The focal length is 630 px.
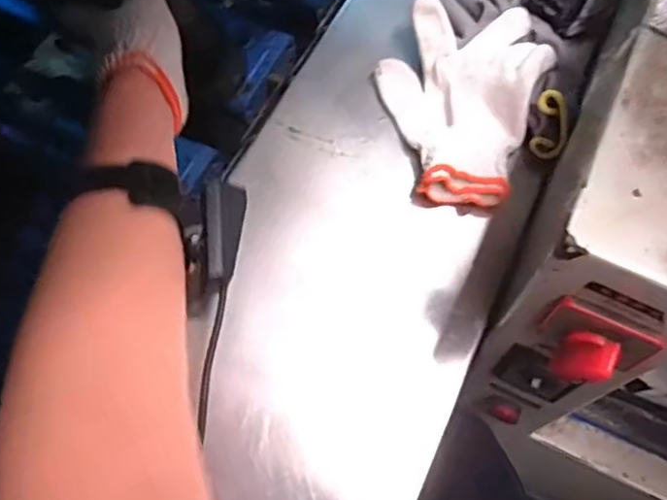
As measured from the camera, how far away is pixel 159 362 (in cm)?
32.3

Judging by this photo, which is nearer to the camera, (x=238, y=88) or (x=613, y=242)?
(x=613, y=242)

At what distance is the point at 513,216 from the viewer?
1.632 ft

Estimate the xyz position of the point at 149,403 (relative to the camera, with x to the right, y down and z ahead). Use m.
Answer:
(-0.085, 0.071, 0.301)

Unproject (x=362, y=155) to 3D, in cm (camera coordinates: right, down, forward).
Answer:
(2.4, -7.7, 50.8)

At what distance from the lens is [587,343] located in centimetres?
35.7

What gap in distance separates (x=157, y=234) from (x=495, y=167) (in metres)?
0.260

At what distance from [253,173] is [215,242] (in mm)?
124

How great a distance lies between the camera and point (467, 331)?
0.456 metres

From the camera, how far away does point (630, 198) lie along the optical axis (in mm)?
320

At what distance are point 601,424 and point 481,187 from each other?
0.301m

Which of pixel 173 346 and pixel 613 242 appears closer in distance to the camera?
pixel 613 242

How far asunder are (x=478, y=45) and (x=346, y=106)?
0.126m

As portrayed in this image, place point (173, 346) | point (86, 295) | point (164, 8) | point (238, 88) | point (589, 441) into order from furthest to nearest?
1. point (589, 441)
2. point (238, 88)
3. point (164, 8)
4. point (173, 346)
5. point (86, 295)

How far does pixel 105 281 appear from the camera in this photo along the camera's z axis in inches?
12.50

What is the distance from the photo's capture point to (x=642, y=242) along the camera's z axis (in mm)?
308

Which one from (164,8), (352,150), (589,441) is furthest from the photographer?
(589,441)

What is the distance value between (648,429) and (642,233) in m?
0.354

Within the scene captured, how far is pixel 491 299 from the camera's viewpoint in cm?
46.8

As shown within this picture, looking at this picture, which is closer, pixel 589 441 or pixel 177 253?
pixel 177 253

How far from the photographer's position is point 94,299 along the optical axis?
12.15 inches

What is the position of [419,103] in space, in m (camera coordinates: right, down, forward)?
(0.073, -0.123, 0.519)

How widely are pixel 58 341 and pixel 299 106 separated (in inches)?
12.15
